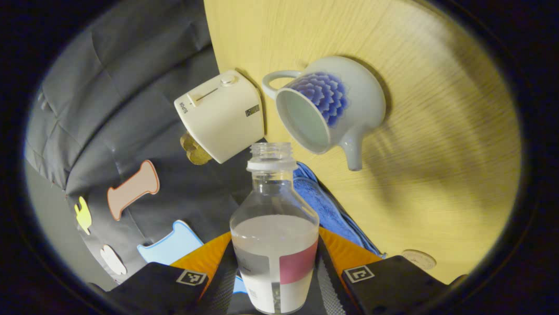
Input: Quick one: depth of the blue cloth near column 333, row 212?
Output: About 0.341 m.
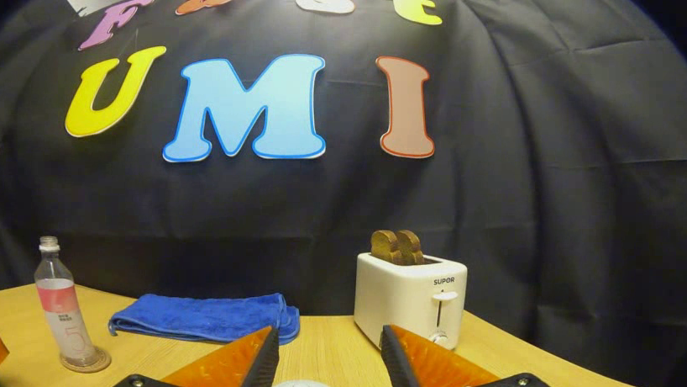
Input: Quick one: depth of the toaster near column 411, row 296?
Output: About 0.317 m.
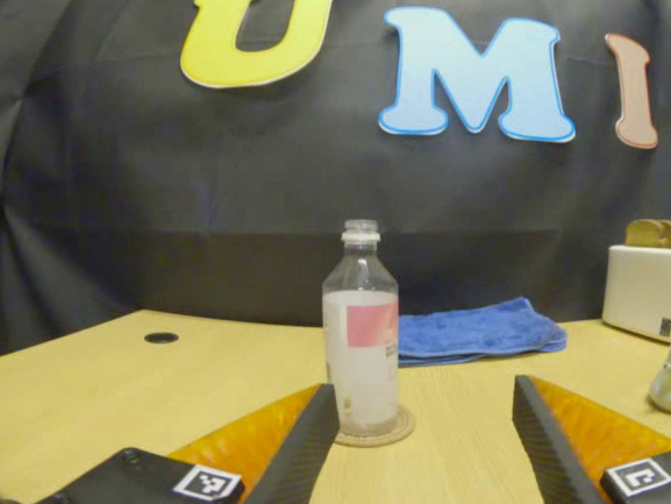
Input: Quick one: depth of the coaster near column 376, row 432?
Output: About 0.284 m.
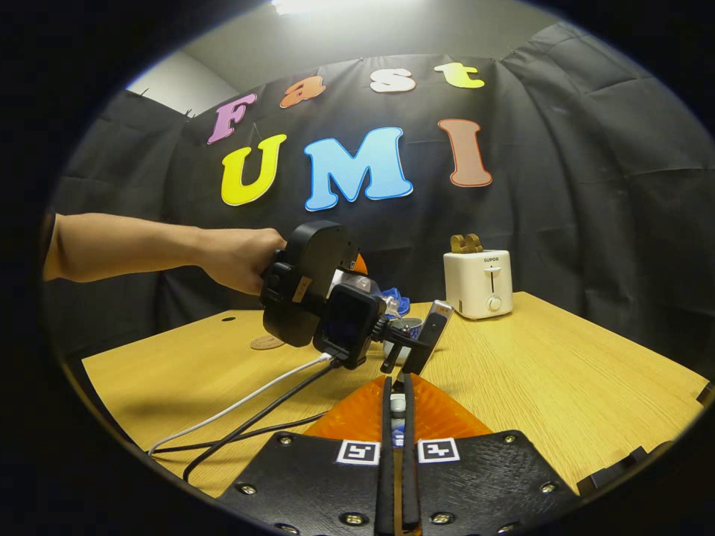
Input: Quick one: depth of the spot at column 500, row 388?
Output: About 0.206 m.
